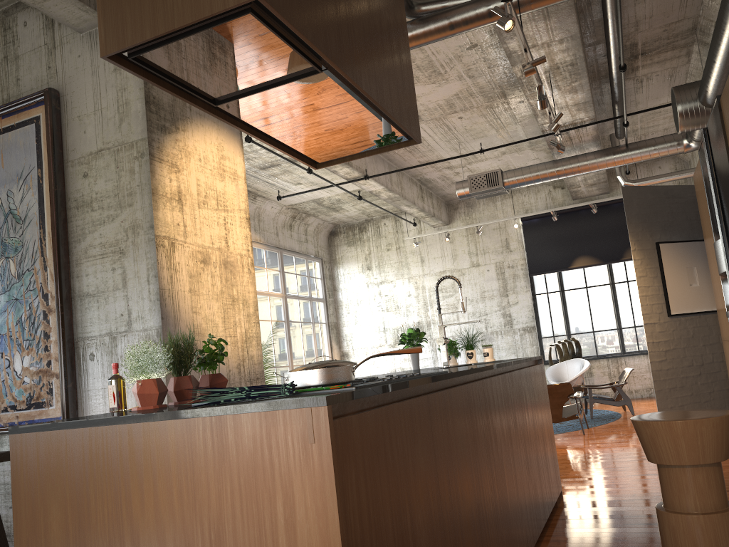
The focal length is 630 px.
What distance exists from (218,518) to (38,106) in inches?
214

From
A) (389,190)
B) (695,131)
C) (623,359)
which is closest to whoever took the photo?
(695,131)

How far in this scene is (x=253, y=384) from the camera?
20.9 feet

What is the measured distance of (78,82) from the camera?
230 inches

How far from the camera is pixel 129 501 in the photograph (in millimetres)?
1969

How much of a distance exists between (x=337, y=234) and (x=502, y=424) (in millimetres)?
13732

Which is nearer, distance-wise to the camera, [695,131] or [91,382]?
[91,382]

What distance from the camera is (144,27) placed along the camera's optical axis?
215 centimetres

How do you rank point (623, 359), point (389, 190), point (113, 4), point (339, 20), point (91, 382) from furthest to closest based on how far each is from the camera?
point (623, 359)
point (389, 190)
point (91, 382)
point (339, 20)
point (113, 4)

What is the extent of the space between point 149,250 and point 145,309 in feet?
1.66

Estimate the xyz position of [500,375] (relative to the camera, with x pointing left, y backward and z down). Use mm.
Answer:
(-833, -3874, 502)

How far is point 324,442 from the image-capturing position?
67.6 inches

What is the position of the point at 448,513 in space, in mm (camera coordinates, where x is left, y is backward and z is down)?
(-337, -2542, 886)

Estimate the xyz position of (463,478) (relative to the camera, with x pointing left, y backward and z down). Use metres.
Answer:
(-0.44, -2.82, 0.83)

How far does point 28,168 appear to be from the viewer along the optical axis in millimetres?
5941

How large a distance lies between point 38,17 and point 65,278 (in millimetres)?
2621

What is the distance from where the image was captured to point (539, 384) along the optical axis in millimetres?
5308

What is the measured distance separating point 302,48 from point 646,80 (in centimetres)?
913

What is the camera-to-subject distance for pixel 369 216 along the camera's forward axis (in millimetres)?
16673

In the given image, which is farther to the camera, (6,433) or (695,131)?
(695,131)

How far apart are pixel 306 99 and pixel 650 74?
8619 millimetres

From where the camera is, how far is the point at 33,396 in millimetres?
5727

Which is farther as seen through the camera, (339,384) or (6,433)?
(6,433)
